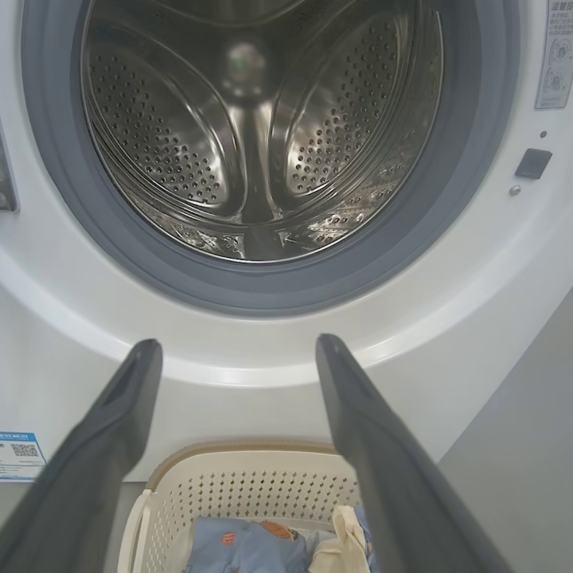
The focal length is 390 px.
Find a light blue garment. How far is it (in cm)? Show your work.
Pixel: (237, 546)
Edge pixels: (192, 545), (305, 545)
Size in pixels = 305 − 192 = 113 px
Actual size ≈ 12.1 cm
Depth = focal length × actual size ÷ size in pixels = 390 × 12.1 ÷ 113 = 41.8 cm
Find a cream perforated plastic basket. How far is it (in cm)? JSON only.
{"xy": [279, 482], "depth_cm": 46.1}
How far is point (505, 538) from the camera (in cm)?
49.2
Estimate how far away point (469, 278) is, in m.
0.350
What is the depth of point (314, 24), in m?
0.484
